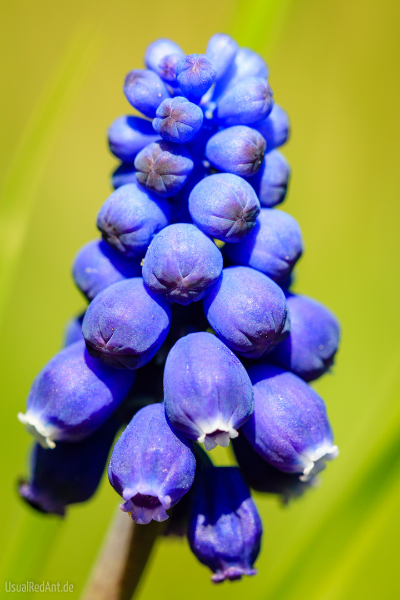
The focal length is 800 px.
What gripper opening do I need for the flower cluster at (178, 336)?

around 1.2cm

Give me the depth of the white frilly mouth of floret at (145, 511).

around 3.4cm

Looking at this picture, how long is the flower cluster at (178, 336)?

around 2.5cm

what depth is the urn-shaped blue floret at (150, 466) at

around 3.4cm

